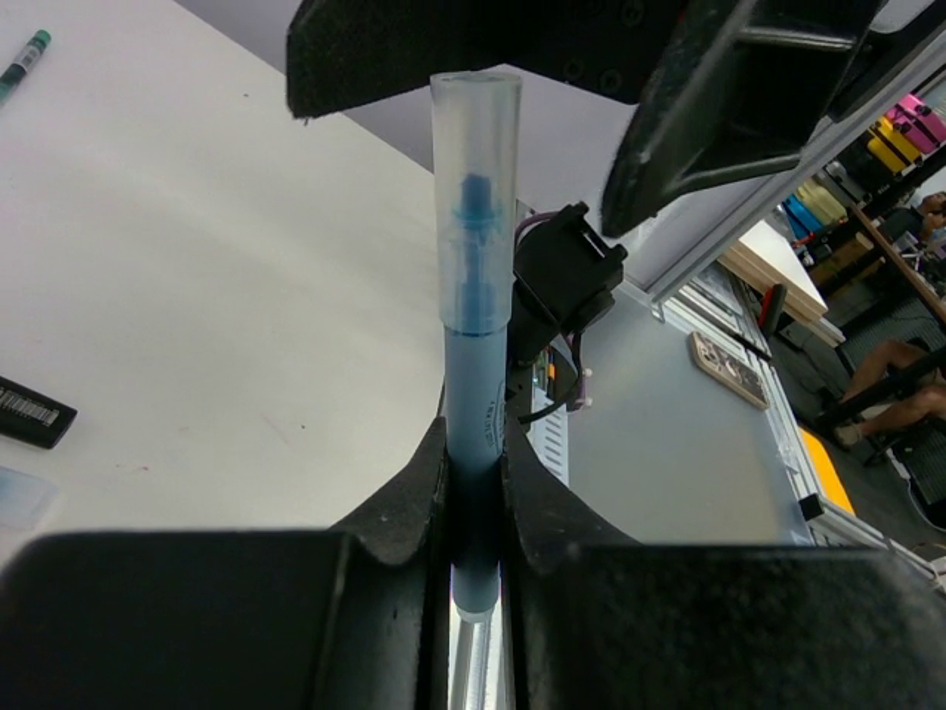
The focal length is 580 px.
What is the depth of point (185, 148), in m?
0.479
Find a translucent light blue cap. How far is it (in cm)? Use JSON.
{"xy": [476, 178], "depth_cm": 8.5}
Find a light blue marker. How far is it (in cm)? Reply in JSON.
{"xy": [473, 372], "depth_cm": 10.2}
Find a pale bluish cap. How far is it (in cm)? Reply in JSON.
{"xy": [18, 499], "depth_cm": 25.8}
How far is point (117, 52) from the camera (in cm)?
50.2
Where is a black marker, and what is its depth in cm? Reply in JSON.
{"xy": [30, 413], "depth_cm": 28.2}
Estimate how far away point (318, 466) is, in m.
0.373
